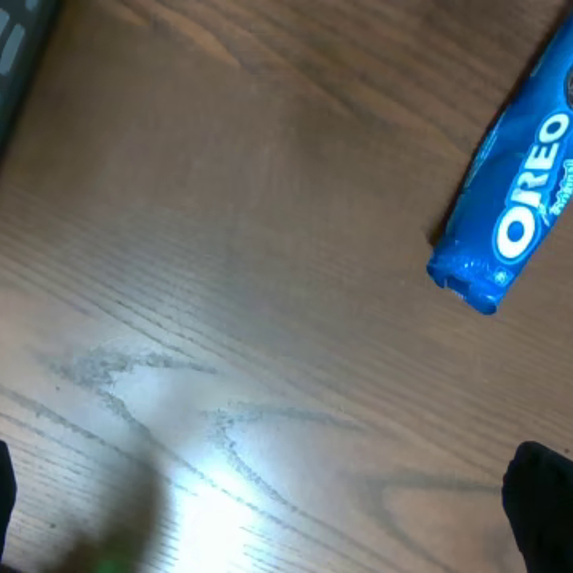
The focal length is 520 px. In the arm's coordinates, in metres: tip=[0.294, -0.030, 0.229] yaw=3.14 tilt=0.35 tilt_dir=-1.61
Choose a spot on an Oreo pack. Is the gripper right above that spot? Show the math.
Oreo pack: at (529, 161)
Spot straight below the gripper: (247, 301)
Error right in the image ≈ 0.159 m
Error up in the image ≈ 0.086 m
Image right, in the arm's axes = (cos(yaw), sin(yaw)) = (cos(3.14), sin(3.14)) = (-1.000, 0.002)
Image up, in the arm's axes = (-sin(yaw), cos(yaw)) = (-0.002, -1.000)
Move = error right · image right + error up · image up = 0.159 · (-1.000, 0.002) + 0.086 · (-0.002, -1.000) = (-0.159, -0.086) m
Target = tip + move = (0.294, -0.030) + (-0.159, -0.086) = (0.135, -0.116) m
Length of the move = √((-0.159)² + (-0.086)²) = 0.181 m
Lined up (within 0.02 m)? 0.181 ≥ 0.02, so no
